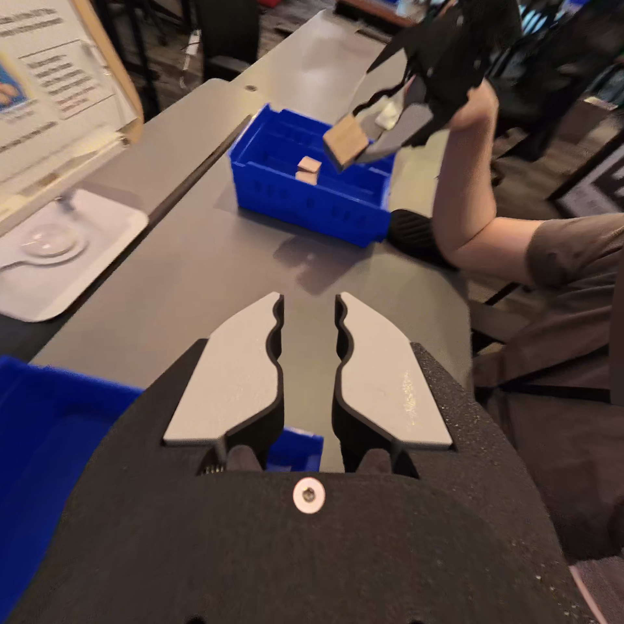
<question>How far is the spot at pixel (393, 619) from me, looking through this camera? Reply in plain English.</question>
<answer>The range from the camera to the spot at pixel (393, 619) is 0.037 m.</answer>
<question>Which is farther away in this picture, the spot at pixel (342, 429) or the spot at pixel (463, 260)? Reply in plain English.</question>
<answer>Between the spot at pixel (342, 429) and the spot at pixel (463, 260), the greater distance from the camera belongs to the spot at pixel (463, 260).</answer>
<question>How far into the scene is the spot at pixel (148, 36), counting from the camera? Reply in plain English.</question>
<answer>The distance between the lens and the spot at pixel (148, 36) is 2.247 m.</answer>
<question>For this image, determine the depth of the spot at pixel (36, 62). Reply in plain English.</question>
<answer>From the lens, the spot at pixel (36, 62) is about 0.246 m away.</answer>
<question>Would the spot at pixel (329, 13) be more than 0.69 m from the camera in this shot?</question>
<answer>Yes</answer>
